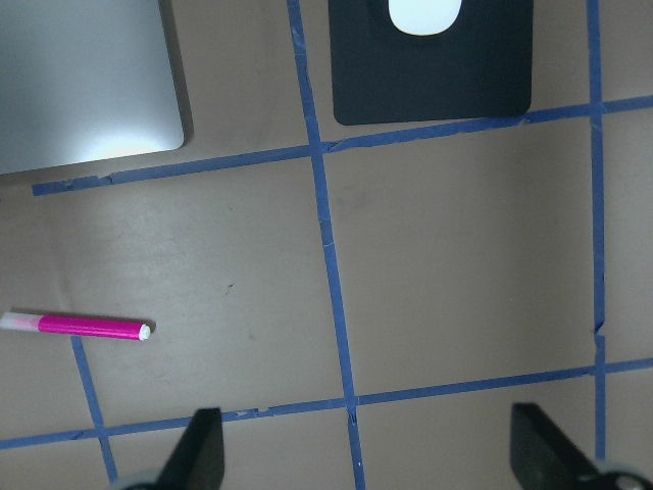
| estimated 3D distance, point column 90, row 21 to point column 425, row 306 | 36.8 centimeters |
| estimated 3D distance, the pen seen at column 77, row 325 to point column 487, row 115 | 40.4 centimeters |
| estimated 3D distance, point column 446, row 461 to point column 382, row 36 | 40.2 centimeters |
